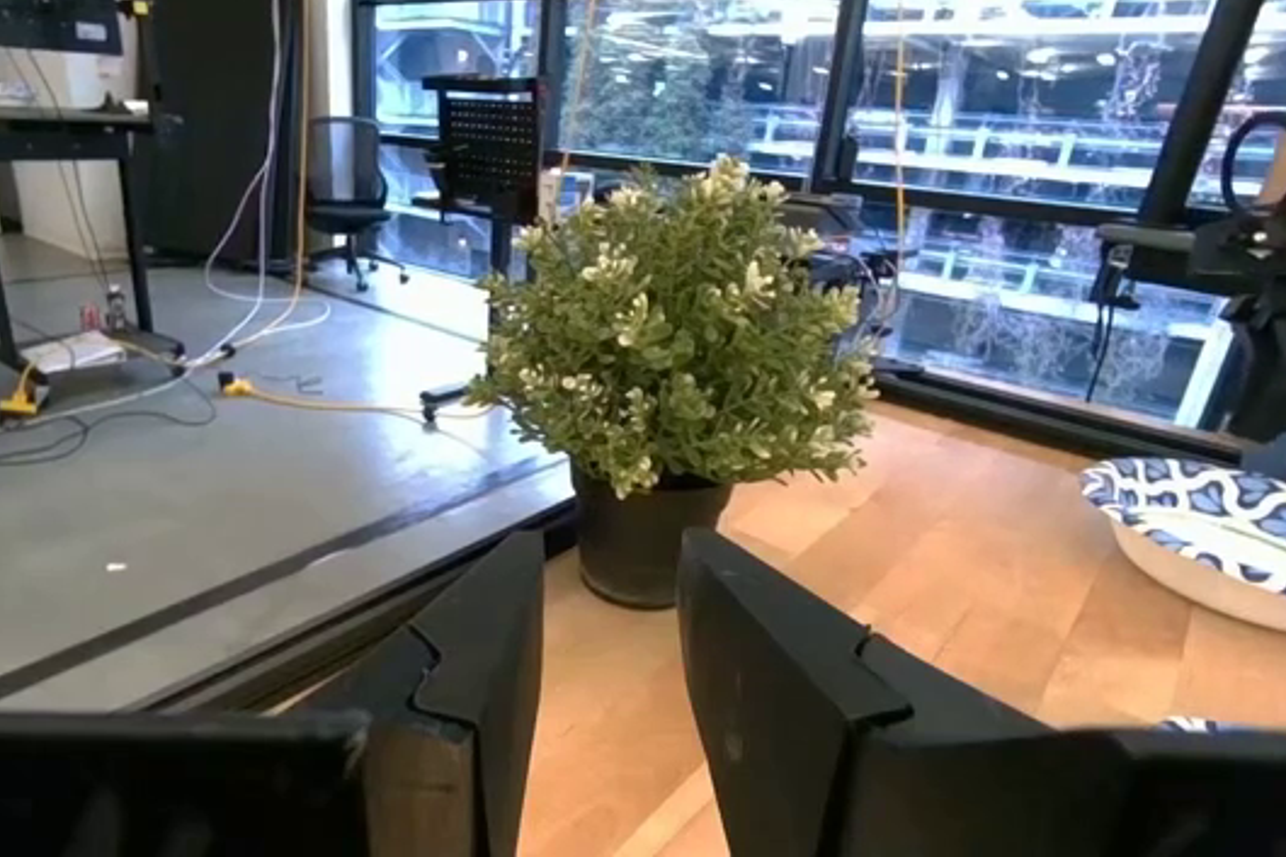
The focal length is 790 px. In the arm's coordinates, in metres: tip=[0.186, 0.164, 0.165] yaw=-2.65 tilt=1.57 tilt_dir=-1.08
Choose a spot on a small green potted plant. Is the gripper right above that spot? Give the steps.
Small green potted plant: pixel (680, 370)
Going straight down, the gripper lands: below the image
Error right in the image ≈ 0.049 m
Error up in the image ≈ 0.220 m
Image right, in the arm's axes = (cos(yaw), sin(yaw)) = (cos(-2.65), sin(-2.65)) = (-0.882, -0.472)
Image up, in the arm's axes = (-sin(yaw), cos(yaw)) = (0.472, -0.882)
Move = error right × image right + error up × image up = 0.049 × (-0.882, -0.472) + 0.220 × (0.472, -0.882) = (0.061, -0.217) m
Target = tip + move = (0.186, 0.164) + (0.061, -0.217) = (0.247, -0.053) m
Distance to move = √(0.061² + (-0.217)²) = 0.225 m
Lined up (within 0.02 m)? 0.225 ≥ 0.02, so no
